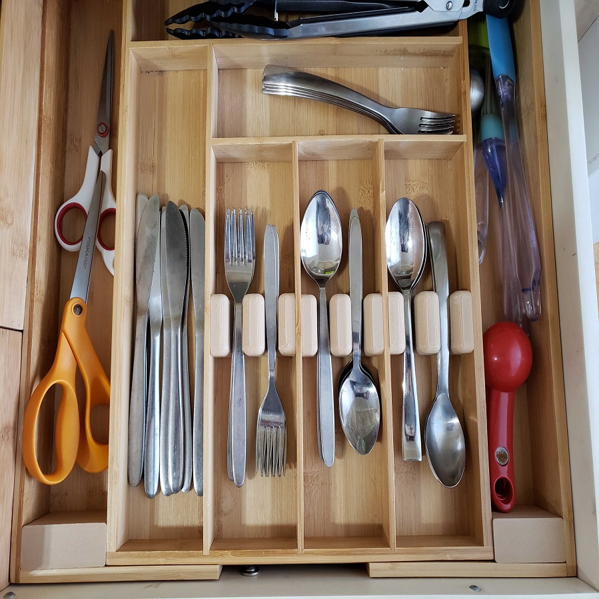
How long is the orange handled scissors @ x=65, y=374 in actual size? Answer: Roughly 213 mm
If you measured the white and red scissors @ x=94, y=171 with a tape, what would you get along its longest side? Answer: Roughly 162 mm
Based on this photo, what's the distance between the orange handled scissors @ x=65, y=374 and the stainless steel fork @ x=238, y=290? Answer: Roughly 132 mm
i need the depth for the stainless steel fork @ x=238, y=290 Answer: Roughly 576 mm
